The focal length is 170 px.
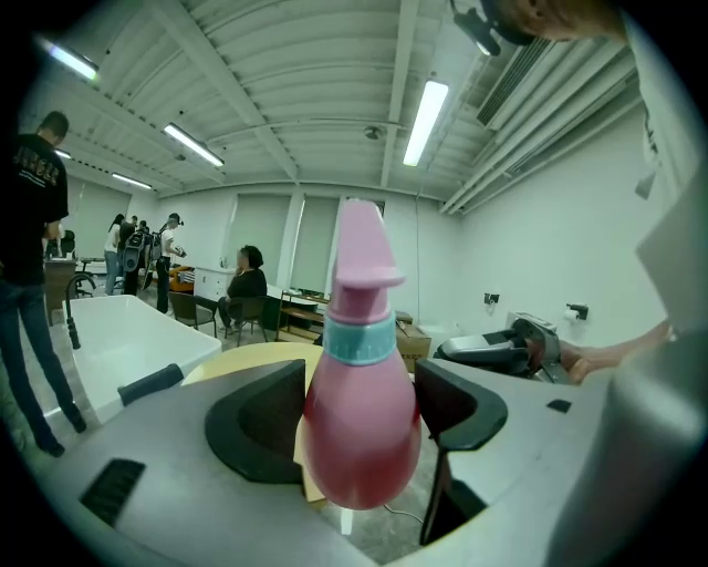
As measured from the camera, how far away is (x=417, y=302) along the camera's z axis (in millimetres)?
2805

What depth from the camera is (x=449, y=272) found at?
274.4cm

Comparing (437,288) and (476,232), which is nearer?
(476,232)

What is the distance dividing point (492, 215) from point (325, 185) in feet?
9.467

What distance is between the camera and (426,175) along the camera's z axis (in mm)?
2273

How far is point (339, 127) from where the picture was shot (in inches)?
63.23

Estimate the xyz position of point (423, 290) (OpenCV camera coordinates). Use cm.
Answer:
(116.6, 17.0, 279.8)

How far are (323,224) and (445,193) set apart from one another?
2325mm

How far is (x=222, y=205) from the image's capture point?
2.870 meters

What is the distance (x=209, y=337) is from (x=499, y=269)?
2871mm

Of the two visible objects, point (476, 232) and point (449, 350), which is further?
point (476, 232)

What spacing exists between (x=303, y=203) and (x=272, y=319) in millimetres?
2280

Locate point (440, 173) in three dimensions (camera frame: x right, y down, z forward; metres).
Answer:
(1.307, -1.673, 2.161)

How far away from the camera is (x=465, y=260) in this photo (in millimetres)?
2521

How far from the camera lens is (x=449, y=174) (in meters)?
2.120

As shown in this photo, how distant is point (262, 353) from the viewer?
522 mm

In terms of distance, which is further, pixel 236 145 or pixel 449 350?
pixel 236 145

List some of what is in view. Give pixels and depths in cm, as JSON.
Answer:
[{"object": "bottle", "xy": [362, 426], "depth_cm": 5.7}]
